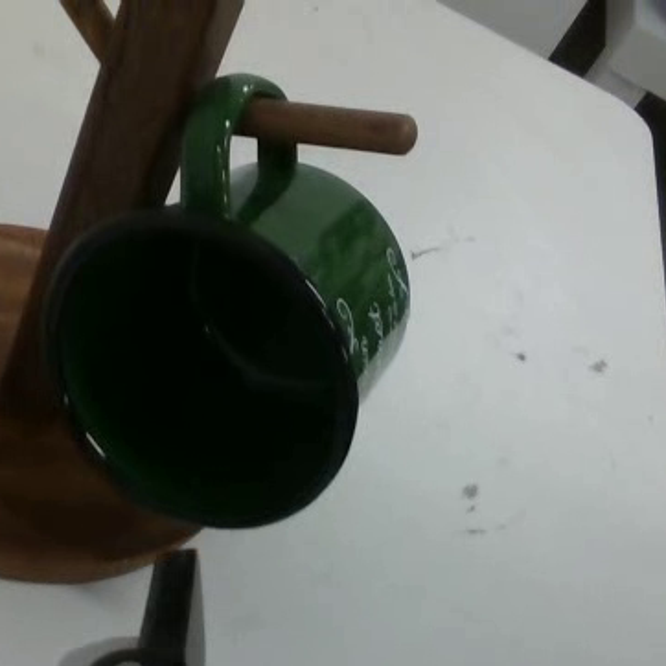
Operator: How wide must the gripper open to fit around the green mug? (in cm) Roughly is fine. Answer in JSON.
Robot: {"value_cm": 11}
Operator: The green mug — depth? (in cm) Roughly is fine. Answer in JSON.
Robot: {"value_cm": 36}
